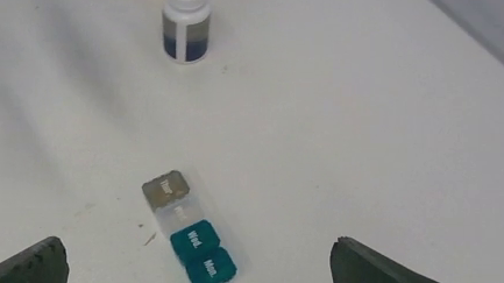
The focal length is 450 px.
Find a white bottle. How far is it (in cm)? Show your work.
Position in the image: (187, 6)
Edges: (163, 18), (210, 18)
Apparent span = 210 - 163 = 47 px
Real span: about 4.7 cm
Depth = focal length * real span / apparent span = 450 * 4.7 / 47 = 45.0 cm
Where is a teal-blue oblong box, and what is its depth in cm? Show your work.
Position in the image: (196, 241)
Edges: (175, 252), (215, 231)
Apparent span = sqrt((215 - 175)^2 + (252 - 231)^2) = 45 px
Real span: about 4.0 cm
Depth = focal length * real span / apparent span = 450 * 4.0 / 45 = 40.0 cm
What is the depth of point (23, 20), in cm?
52.2
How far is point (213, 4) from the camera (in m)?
0.552
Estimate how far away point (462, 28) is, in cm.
59.3
